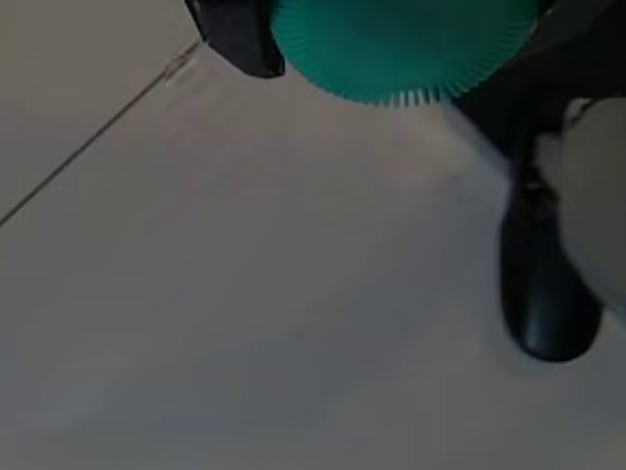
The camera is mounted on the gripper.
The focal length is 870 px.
> How far is the spot at pixel <270, 31> from me, looking through this camera?
1: 4.8cm 2: 8.5cm
2
> Depth to the spot at pixel <470, 179>, please.
1: 96.2cm 2: 58.8cm
2
> Estimate how far from the lens the spot at pixel <253, 107> is.
1: 6.6cm 2: 60.1cm 3: 13.8cm 4: 28.8cm
2
> What's the as-the-crow-flies distance from the spot at pixel <253, 107> to the spot at pixel <496, 338>?
1: 16.1cm 2: 22.7cm
2
> From the camera, how far is the spot at pixel <140, 233>?
1: 183.1cm 2: 325.3cm 3: 58.0cm 4: 103.1cm
3
> Depth reading at the spot at pixel <494, 20>?
1: 8.2cm 2: 5.7cm
1
> I need the actual distance from the spot at pixel <270, 31> to the spot at pixel <140, 233>, not the on-screen one.
1: 50.9cm 2: 109.4cm
1
